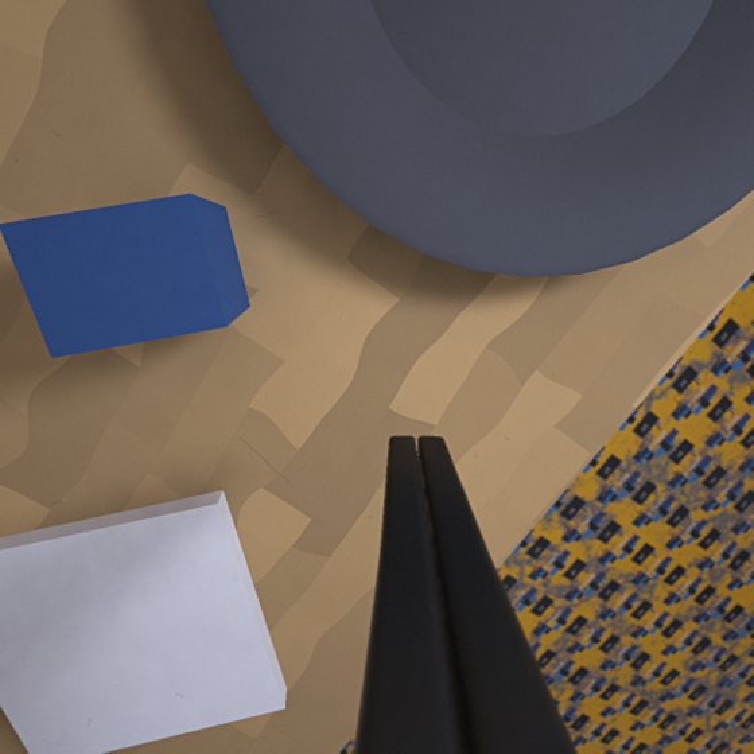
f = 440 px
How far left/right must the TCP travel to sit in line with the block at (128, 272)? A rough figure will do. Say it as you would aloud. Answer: Left seven centimetres
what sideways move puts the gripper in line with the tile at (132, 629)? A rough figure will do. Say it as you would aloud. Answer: Left eleven centimetres
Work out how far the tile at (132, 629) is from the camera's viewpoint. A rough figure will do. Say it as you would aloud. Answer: Eighteen centimetres
